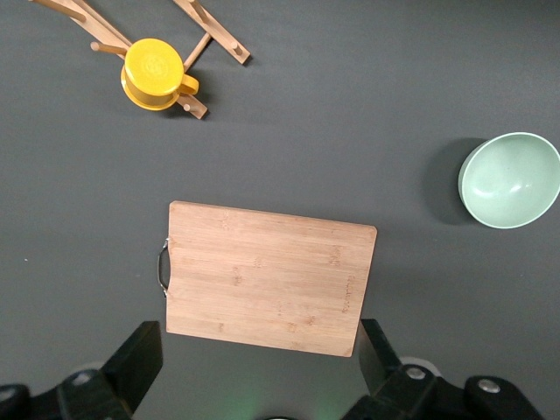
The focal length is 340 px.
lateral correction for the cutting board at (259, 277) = left
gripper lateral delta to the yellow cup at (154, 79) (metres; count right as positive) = -0.143
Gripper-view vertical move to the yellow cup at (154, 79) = up
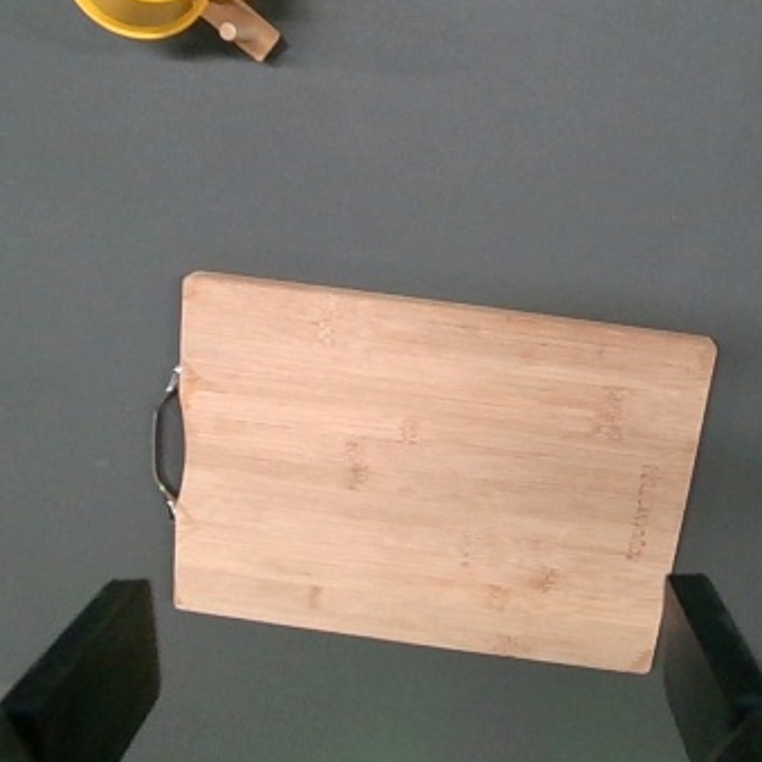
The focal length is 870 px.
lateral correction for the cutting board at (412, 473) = left
